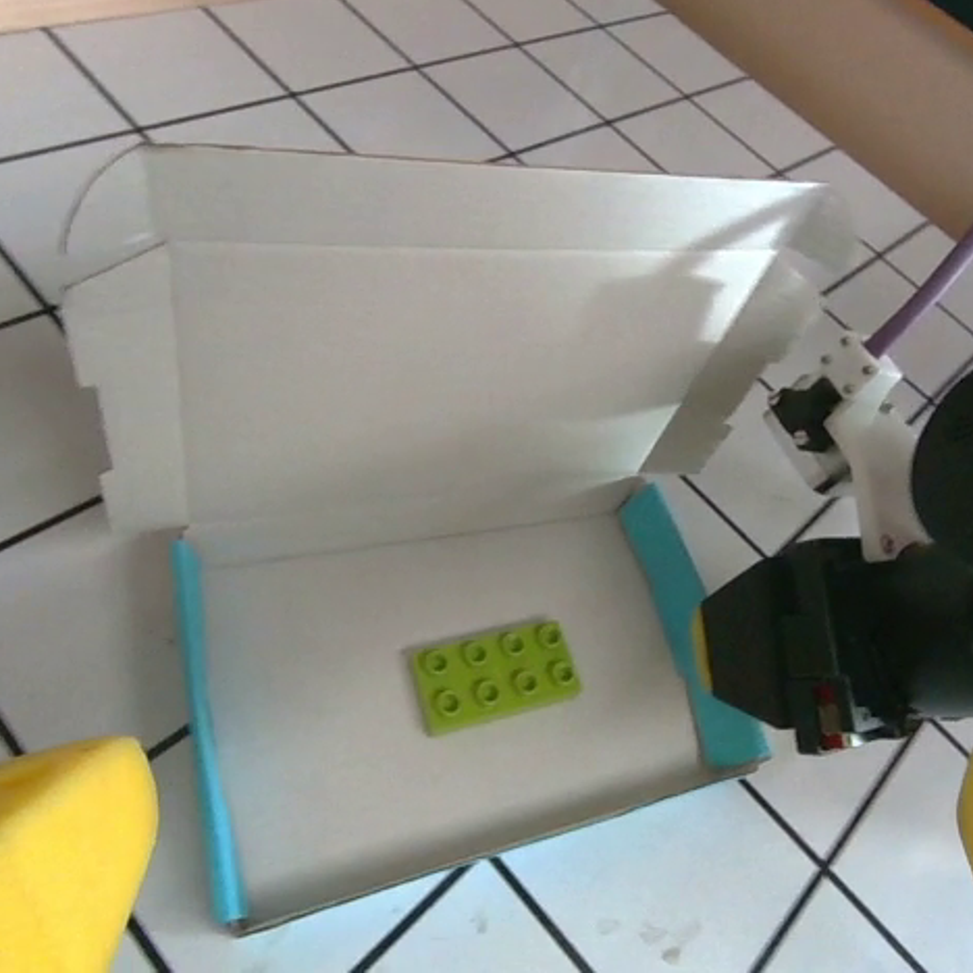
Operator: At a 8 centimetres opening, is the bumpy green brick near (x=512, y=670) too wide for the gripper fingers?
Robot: no
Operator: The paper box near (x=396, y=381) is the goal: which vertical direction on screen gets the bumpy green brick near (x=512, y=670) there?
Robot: up
